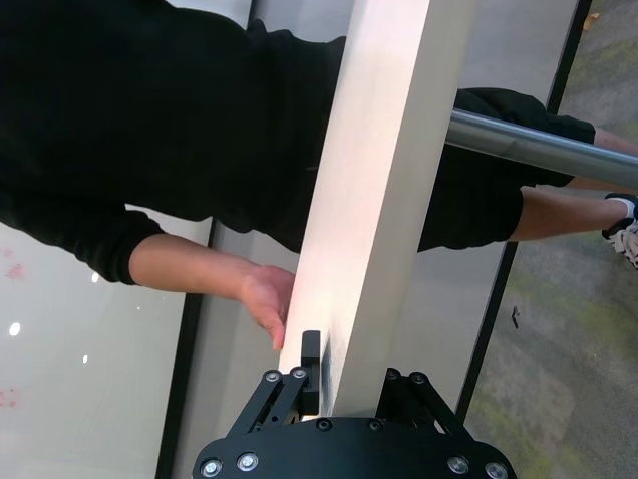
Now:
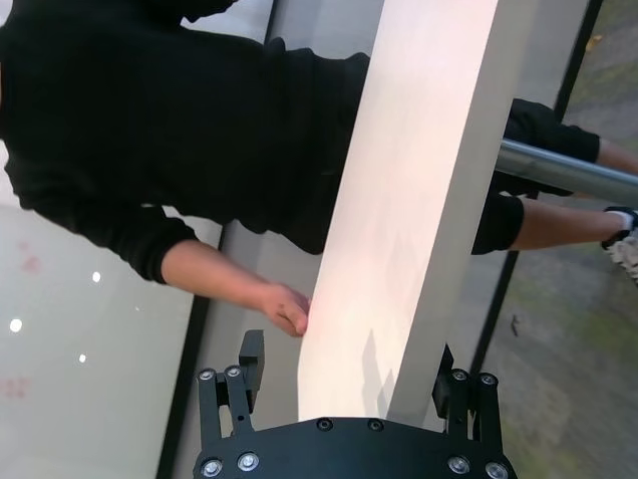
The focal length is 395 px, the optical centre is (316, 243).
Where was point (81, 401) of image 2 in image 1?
[77, 406]
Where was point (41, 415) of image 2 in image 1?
[37, 422]
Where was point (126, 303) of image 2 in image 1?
[118, 307]
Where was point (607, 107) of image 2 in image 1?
[607, 89]
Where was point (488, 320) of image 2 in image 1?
[488, 312]
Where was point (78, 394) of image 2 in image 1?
[74, 399]
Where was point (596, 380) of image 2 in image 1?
[599, 373]
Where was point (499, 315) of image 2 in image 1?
[499, 307]
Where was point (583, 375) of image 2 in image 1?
[585, 368]
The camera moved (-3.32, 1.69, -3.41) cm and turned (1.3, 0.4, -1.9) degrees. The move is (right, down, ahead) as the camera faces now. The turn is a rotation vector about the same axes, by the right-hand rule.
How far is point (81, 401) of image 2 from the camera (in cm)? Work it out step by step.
Same point in image 1: (77, 406)
Lens distortion: small
With the camera's turn undone = (77, 406) rotated by (-1.3, -0.4, 1.9) degrees = (65, 409)
Disparity in x = 65 - 81 = -16 px
Pixels from centre = 65 - 316 = -251 px
Depth = (focal length * move right - pixels from centre * move ahead) / disparity = (395 * (-3.32) - (-251) * (-3.41)) / (-16) = (-1311.4 - 855.91) / (-16) = -2167.31 / (-16) = 135.5 cm
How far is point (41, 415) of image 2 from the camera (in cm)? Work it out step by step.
Same point in image 1: (37, 422)
Lens distortion: small
With the camera's turn undone = (37, 422) rotated by (-1.3, -0.4, 1.9) degrees = (24, 424)
Disparity in x = 24 - 41 = -17 px
Pixels from centre = 24 - 316 = -292 px
Depth = (focal length * move right - pixels from centre * move ahead) / disparity = (395 * (-3.32) - (-292) * (-3.41)) / (-17) = (-1311.4 - 995.72) / (-17) = -2307.12 / (-17) = 135.7 cm
